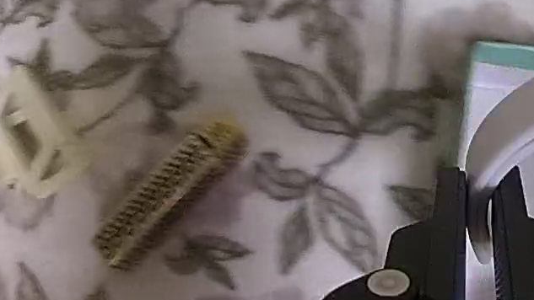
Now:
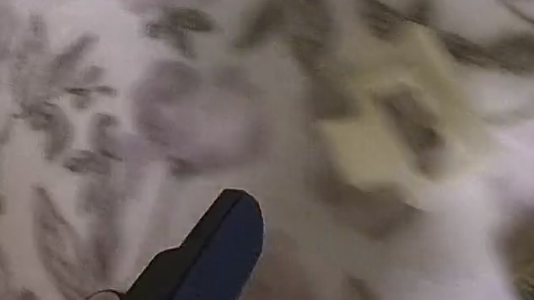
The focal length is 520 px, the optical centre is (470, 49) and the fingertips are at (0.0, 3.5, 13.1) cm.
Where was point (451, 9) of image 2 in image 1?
[62, 52]
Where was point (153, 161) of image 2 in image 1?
out of view
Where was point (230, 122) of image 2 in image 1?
out of view
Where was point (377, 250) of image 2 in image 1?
[30, 240]
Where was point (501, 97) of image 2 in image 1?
[94, 109]
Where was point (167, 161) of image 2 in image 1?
out of view
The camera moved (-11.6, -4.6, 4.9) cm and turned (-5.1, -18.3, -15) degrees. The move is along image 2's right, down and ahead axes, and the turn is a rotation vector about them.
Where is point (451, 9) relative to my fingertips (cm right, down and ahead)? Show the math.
In image 1: (62, 52)
Lens distortion: too large to triangulate
Estimated depth: about 20.2 cm
Right of the camera = (x - centre x) * depth / focal length = (451 - 470) * 20.2 / 520 = -0.7 cm
Down from the camera = (y - centre y) * depth / focal length = (9 - 49) * 20.2 / 520 = -1.6 cm
From the fingertips = (right, down, depth) - fingertips = (-0.7, -1.6, 20.2) - (0.0, 3.5, 13.1) = (-0.7, -5.1, 7.1) cm
Is that point where the fingertips would close? no
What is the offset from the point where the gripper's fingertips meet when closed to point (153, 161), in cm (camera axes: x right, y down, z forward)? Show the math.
In image 1: out of view, so can't triangulate
Estimated depth: about 17.3 cm
Right of the camera: about -12.4 cm
Down from the camera: about 4.4 cm
From the fingertips = (right, down, depth) - fingertips = (-12.4, 4.4, 17.3) - (0.0, 3.5, 13.1) = (-12.4, 0.9, 4.2) cm
Is that point where the fingertips would close? no
